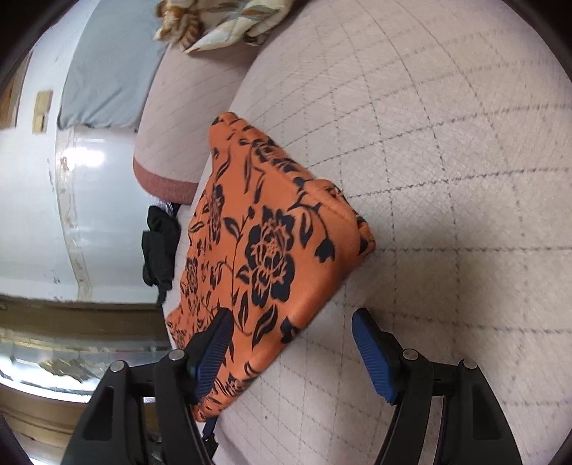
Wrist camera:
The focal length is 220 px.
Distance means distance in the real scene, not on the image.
How far off is point (471, 308) from point (411, 361)? Roughly is fine.
Approximately 4 centimetres
Need the farther of point (299, 197) and point (471, 308) from the camera.
Point (299, 197)
Find the depth of point (411, 361). Roughly is fine.
Approximately 7 centimetres
More than 8.9 centimetres between the camera and point (309, 97)?
Yep
